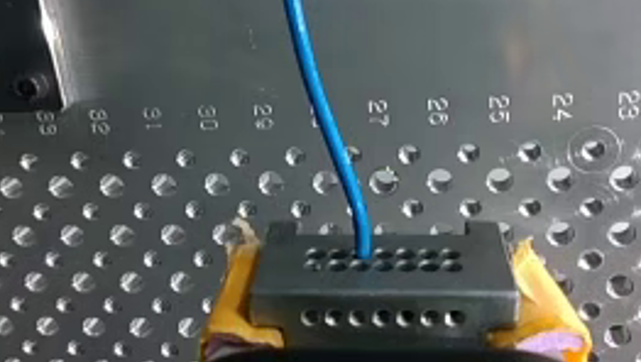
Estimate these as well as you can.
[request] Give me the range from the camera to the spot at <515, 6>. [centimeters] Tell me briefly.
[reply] Along the camera's viewing axis, the spot at <515, 6> is 22.3cm out.
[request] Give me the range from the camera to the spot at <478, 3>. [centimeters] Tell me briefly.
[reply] Along the camera's viewing axis, the spot at <478, 3> is 22.5cm out.
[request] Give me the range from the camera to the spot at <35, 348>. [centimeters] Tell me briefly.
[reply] Along the camera's viewing axis, the spot at <35, 348> is 31.6cm out.
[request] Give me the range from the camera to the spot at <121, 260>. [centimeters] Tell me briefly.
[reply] Along the camera's viewing axis, the spot at <121, 260> is 28.7cm out.
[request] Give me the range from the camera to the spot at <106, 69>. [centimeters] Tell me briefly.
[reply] Along the camera's viewing axis, the spot at <106, 69> is 25.9cm out.
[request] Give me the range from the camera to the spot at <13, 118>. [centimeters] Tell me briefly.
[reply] Along the camera's viewing axis, the spot at <13, 118> is 27.4cm out.
